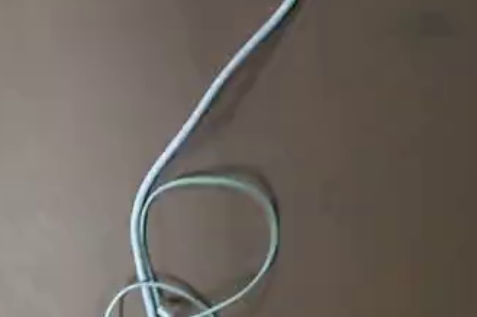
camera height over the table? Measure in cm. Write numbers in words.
forty-four centimetres

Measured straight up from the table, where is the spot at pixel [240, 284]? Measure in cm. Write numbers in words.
zero centimetres

